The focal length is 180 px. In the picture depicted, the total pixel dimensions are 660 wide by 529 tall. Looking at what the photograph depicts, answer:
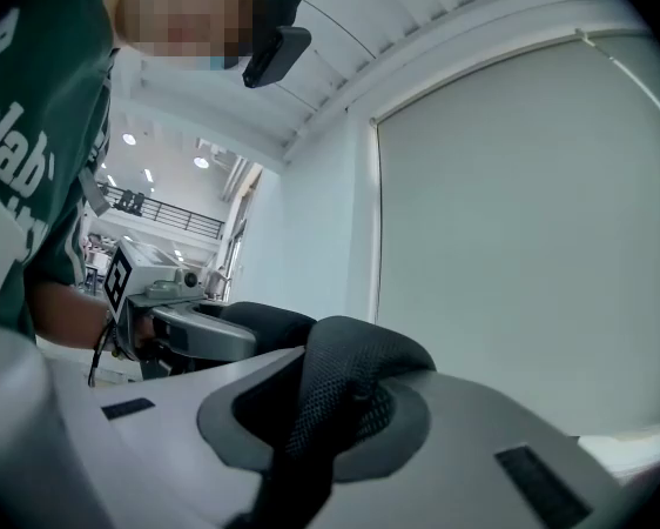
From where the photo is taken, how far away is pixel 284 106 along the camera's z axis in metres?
1.442

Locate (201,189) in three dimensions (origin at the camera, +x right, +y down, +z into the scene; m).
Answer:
(-5.214, -3.053, 5.856)

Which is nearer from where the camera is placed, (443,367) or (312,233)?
(443,367)

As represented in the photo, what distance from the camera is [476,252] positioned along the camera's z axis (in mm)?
628

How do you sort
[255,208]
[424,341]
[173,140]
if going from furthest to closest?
[173,140] → [255,208] → [424,341]

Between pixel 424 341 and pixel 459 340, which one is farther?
pixel 424 341

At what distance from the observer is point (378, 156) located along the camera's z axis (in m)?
1.169

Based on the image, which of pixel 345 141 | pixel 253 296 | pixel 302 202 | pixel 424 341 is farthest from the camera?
pixel 253 296

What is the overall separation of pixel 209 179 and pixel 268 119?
6.511 m

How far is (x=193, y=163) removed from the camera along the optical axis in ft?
18.114

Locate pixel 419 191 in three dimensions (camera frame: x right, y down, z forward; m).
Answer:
(0.496, -0.398, 0.882)

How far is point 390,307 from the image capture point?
0.869 meters

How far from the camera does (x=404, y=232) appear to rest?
90.8 cm

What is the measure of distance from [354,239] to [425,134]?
838mm

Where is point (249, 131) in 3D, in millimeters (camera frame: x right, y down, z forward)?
(-931, -1584, 1670)

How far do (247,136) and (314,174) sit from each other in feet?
3.665

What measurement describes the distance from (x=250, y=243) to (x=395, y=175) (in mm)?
2042

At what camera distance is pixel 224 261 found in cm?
544.0

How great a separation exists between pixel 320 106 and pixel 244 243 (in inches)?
85.71

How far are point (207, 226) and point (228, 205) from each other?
1.289 meters

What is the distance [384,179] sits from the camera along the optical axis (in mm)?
1089

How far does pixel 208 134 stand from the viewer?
1429 mm

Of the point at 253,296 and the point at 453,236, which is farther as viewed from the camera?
the point at 253,296
